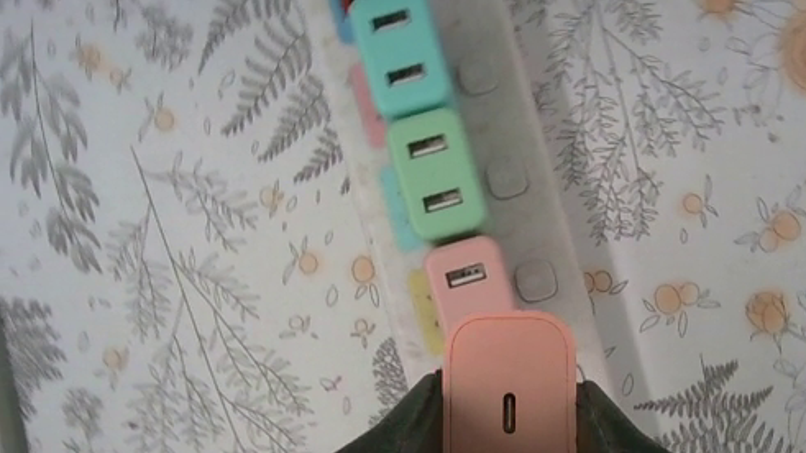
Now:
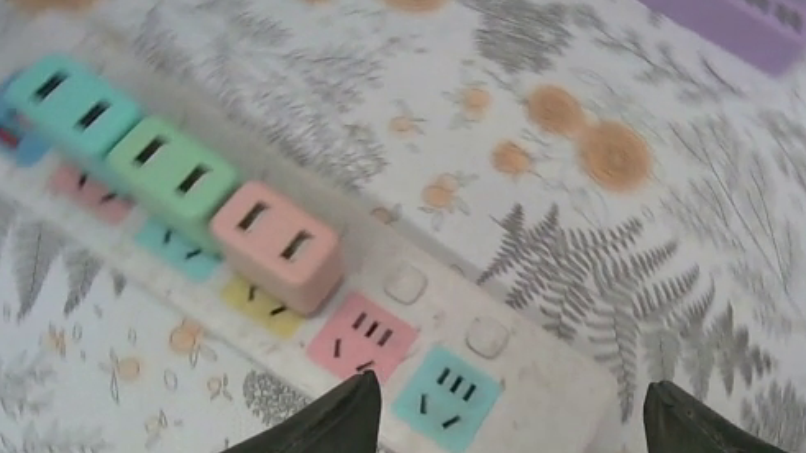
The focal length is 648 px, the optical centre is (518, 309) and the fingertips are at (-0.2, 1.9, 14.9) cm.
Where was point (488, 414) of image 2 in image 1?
out of view
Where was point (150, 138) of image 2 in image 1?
[434, 133]
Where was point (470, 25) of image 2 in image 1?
out of view
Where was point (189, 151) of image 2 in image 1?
[454, 167]
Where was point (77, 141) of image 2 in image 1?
[371, 92]
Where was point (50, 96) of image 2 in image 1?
[383, 28]
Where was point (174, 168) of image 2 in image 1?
[434, 178]
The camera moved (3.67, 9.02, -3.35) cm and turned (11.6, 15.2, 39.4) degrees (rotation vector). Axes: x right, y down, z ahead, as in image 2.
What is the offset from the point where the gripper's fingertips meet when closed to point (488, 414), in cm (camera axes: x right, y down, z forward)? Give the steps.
Same point in image 1: out of view, so can't triangulate
Estimated depth ≈ 26.7 cm
Right of the camera = (x − centre x) × depth ÷ focal length = (488 − 518) × 26.7 ÷ 648 = -1.2 cm
Down from the camera = (y − centre y) × depth ÷ focal length = (414 − 309) × 26.7 ÷ 648 = 4.3 cm
Offset = (right, down, depth) − fingertips = (-1.2, 4.3, 26.7) − (-0.2, 1.9, 14.9) = (-1.0, 2.4, 11.8) cm
If I closed now, would that point be between the fingertips? no
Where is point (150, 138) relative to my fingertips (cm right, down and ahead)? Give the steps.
Same point in image 1: (434, 133)
Lens distortion: small
Corrected for the turn = (434, 133) rotated by (-11.6, -15.2, -39.4) degrees = (208, 408)
Parallax in y = 408 − 138 = 270 px
Pixels from centre = 408 − 309 = 99 px
Depth = (focal length × move down − pixels from centre × move ahead) ÷ parallax = (648 × 9.02 − 99 × (-3.35)) ÷ 270 = (5844.96 − (-331.65)) ÷ 270 = 6176.61 ÷ 270 = 22.9 cm
Right of the camera ≈ -13.2 cm
Down from the camera ≈ -6.1 cm
Offset = (right, down, depth) − fingertips = (-13.2, -6.1, 22.9) − (-0.2, 1.9, 14.9) = (-13.0, -8.0, 8.0) cm
If I closed now, would that point be between the fingertips? no
